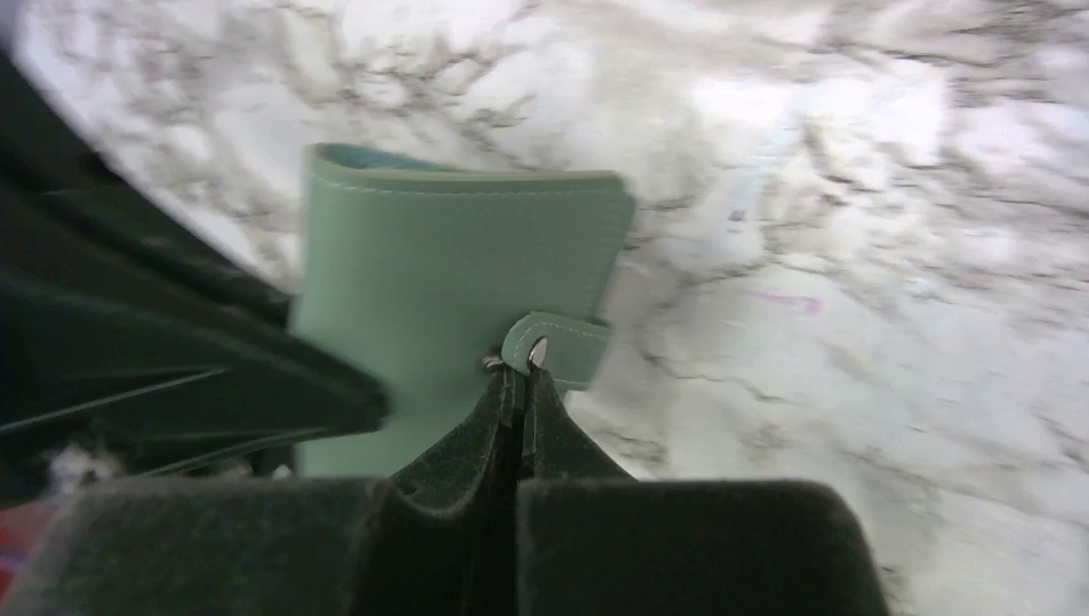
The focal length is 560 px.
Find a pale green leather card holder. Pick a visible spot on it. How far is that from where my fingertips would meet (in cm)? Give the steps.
Where the fingertips would meet: pixel (528, 382), depth ~ 14.9 cm
Pale green leather card holder: pixel (459, 259), depth ~ 12.3 cm
Forward = object depth - fingertip depth = 12.3 - 14.9 = -2.6 cm
Right of the fingertips ~ -1.4 cm
Down from the fingertips ~ -3.0 cm
Straight-line distance = sqrt(forward**2 + right**2 + down**2) = sqrt((-2.6)**2 + (-1.4)**2 + (-3.0)**2) = 4.2 cm
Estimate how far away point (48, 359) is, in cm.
11.9
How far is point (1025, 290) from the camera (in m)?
0.164
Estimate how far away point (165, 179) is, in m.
0.347
